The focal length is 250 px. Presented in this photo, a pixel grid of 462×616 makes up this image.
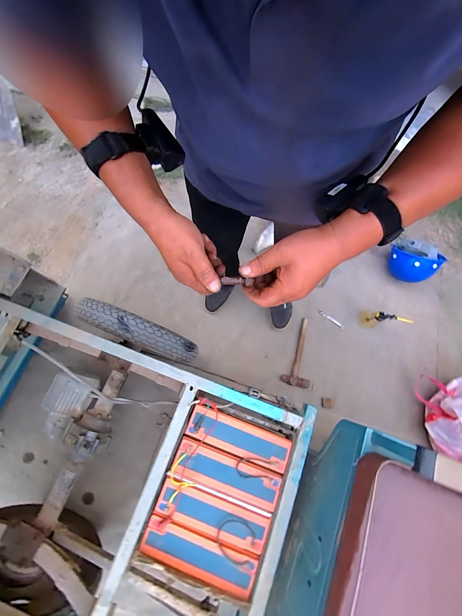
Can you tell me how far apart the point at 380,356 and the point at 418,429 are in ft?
1.08

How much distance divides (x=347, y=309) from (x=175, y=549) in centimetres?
106.3

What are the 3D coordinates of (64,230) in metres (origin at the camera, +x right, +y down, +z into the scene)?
(-0.839, -0.391, 1.246)

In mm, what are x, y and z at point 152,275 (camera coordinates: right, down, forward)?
(-386, -158, 1217)

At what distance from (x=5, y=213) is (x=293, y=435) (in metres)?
1.64

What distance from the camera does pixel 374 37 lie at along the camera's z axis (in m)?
0.15

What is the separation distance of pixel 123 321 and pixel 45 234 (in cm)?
94.3

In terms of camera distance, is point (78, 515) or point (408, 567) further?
point (78, 515)

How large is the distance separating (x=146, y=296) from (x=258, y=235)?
2.003ft

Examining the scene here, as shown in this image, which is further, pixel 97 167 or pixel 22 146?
pixel 22 146

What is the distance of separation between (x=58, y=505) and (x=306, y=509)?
0.74m

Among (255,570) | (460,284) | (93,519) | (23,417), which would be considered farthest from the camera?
(460,284)

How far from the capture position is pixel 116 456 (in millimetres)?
1012

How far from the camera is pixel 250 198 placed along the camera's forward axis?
0.48 meters

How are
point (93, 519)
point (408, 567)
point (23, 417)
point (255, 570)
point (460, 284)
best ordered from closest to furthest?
point (408, 567)
point (255, 570)
point (93, 519)
point (23, 417)
point (460, 284)

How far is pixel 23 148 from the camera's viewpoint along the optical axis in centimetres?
126.9

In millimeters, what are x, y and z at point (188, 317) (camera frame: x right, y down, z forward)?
(-199, 44, 1146)

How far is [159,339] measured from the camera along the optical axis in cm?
72.7

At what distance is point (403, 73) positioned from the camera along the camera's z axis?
0.540 ft

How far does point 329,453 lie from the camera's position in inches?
23.50

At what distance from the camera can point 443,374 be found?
3.633 feet

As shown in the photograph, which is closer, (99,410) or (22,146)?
(99,410)

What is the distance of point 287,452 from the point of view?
62.0 centimetres
